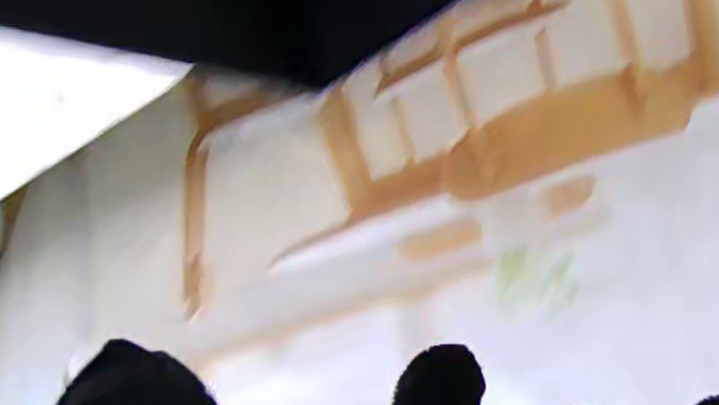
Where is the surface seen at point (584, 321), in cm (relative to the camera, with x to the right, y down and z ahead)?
(14.5, 7.6, 45.7)

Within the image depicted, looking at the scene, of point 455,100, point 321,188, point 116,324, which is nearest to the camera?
point 455,100

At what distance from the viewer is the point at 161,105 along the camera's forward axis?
2.328ft

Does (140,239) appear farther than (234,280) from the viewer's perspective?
Yes

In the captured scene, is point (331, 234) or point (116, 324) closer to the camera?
point (331, 234)

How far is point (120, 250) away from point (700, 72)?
502mm

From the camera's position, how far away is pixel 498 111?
529mm

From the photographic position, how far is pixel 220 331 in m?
0.62

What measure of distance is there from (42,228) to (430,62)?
1.431ft

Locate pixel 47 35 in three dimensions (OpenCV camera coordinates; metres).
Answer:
(-0.072, -0.038, 0.208)

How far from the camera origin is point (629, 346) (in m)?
0.44

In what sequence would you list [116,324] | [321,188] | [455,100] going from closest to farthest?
[455,100], [321,188], [116,324]

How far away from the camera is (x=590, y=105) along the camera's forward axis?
1.608ft

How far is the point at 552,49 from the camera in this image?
514mm

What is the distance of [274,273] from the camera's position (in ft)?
1.98

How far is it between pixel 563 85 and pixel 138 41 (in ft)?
1.14

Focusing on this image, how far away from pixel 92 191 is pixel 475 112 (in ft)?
1.26

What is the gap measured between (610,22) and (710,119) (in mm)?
97

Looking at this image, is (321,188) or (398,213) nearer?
(398,213)

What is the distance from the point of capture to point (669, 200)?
44.8 cm

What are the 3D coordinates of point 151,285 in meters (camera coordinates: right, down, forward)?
(-0.169, 0.073, 0.670)

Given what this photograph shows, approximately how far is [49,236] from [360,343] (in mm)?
374

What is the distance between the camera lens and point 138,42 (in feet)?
0.73
